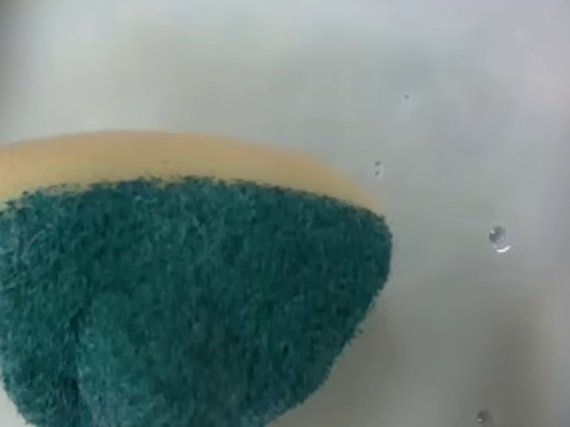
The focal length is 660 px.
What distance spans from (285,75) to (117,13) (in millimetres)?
38

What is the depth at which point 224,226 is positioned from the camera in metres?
0.089

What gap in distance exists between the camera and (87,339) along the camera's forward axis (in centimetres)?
8.3

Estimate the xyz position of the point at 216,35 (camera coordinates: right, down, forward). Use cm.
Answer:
(-1.5, -3.8, 14.2)

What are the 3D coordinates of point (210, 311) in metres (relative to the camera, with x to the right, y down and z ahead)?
(-0.010, 0.013, 0.088)

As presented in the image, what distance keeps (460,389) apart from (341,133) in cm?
6.7

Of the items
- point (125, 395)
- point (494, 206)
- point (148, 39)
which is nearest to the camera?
point (125, 395)

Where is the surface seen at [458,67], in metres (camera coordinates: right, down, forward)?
(0.037, -0.032, 0.155)

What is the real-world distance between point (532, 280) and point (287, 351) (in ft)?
0.296

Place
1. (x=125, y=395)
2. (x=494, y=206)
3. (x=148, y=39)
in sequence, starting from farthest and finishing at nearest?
1. (x=494, y=206)
2. (x=148, y=39)
3. (x=125, y=395)

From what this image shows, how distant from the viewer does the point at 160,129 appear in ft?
0.461

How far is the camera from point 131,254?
0.281 ft

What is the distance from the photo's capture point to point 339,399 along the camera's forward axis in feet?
0.511

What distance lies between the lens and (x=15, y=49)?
0.431ft

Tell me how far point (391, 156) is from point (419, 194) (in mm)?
11

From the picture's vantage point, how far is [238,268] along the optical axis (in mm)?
90

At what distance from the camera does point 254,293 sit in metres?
0.091

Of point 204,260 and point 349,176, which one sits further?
point 349,176

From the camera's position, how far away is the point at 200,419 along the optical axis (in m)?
0.084

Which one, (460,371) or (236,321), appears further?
(460,371)

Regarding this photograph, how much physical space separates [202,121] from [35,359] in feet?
0.243
